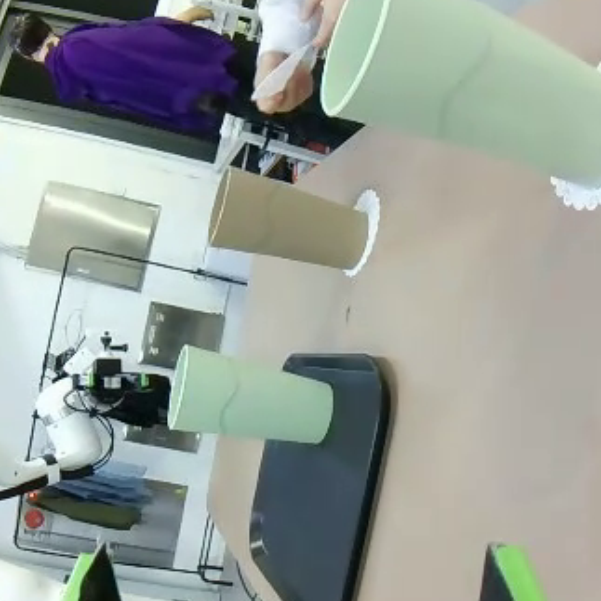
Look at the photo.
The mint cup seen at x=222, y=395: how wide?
About 0.072 m across.
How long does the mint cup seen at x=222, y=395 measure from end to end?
It measures roughly 0.161 m.
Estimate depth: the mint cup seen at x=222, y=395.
I'd estimate 0.640 m.
